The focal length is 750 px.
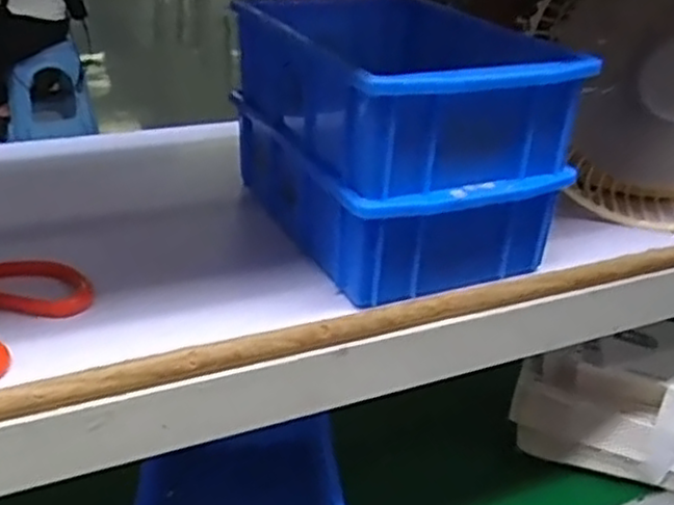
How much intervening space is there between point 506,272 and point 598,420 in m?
0.23

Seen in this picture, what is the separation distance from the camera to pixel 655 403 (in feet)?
1.96

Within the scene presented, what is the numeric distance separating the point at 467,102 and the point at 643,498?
40.1 centimetres

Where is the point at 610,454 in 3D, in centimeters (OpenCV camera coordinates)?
(21.3, 15.7, 59.3)

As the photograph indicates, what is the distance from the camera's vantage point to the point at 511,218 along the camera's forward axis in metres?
0.40

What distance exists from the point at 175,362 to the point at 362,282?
10.0cm

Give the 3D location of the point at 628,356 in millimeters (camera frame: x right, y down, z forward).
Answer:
(227, 81, 588)

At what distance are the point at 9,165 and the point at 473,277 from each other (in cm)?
31.2

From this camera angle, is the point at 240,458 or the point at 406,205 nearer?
the point at 406,205

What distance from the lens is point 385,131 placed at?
1.114 ft

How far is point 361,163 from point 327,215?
4.6 cm

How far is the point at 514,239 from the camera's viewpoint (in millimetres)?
412

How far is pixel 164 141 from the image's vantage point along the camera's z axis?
20.34 inches

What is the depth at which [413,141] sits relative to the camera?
34.5 cm

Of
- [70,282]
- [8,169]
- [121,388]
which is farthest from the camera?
[8,169]

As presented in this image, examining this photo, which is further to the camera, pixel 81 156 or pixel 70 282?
pixel 81 156

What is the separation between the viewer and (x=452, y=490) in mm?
623

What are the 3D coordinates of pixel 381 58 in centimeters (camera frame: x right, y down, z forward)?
(3.0, -13.1, 50.0)

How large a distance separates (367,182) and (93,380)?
15.1cm

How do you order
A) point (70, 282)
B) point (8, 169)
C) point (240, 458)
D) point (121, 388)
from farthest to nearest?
point (240, 458) > point (8, 169) > point (70, 282) > point (121, 388)

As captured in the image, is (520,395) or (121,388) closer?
(121,388)

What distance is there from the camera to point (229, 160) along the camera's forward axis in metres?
0.51

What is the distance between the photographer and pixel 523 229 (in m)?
0.41
